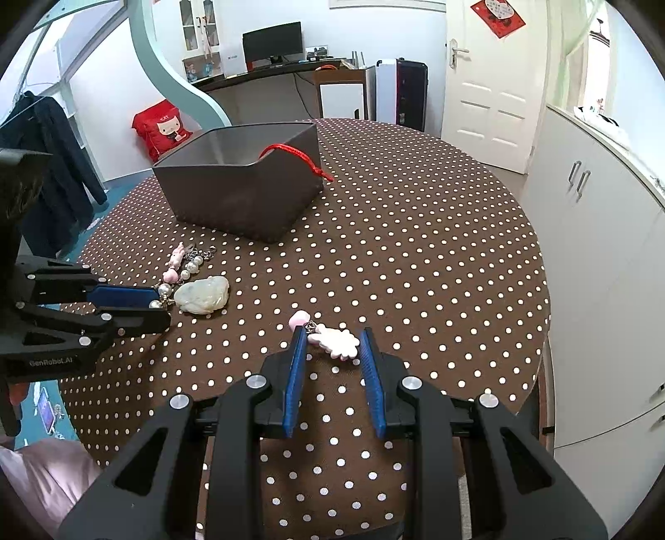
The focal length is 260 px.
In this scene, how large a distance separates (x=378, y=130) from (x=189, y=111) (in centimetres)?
74.6

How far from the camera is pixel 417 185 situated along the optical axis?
0.243m

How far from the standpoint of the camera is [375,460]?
0.095 metres

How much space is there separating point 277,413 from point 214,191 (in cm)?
17.2

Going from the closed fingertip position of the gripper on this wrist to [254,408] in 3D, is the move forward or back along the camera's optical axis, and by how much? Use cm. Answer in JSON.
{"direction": "back", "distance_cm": 6.1}

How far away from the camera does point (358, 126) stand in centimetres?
38.6

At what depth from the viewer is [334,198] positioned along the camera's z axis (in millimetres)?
237

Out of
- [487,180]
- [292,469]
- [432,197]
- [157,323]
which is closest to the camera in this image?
[292,469]

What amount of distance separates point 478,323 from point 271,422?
13.1 cm

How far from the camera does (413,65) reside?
3.708ft

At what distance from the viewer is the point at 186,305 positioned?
15.6cm

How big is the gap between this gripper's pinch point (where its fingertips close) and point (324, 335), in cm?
0.6

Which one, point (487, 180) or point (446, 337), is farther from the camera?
point (487, 180)

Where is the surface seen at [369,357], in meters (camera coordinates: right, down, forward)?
(0.015, 0.034, 0.097)

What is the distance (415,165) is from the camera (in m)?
0.274

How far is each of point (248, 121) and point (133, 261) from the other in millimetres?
2529

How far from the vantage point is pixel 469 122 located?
5.152 feet

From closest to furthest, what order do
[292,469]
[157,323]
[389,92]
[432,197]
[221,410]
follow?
[221,410]
[292,469]
[157,323]
[432,197]
[389,92]

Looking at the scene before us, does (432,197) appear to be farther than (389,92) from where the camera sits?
No

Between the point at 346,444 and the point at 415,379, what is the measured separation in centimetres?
5.6

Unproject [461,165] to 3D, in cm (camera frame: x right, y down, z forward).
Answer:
(16.2, -13.2, 27.4)

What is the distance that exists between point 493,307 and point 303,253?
0.141 meters

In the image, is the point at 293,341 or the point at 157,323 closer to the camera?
the point at 293,341

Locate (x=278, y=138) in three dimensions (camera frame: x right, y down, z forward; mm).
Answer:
(-53, -133, 228)

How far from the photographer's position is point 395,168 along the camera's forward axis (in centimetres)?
27.2

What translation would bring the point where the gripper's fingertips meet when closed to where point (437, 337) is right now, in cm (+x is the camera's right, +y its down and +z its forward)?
(6.0, 0.2, 0.7)

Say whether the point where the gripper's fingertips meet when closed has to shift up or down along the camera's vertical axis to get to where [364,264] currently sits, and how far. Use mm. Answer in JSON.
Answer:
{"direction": "up", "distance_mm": 41}
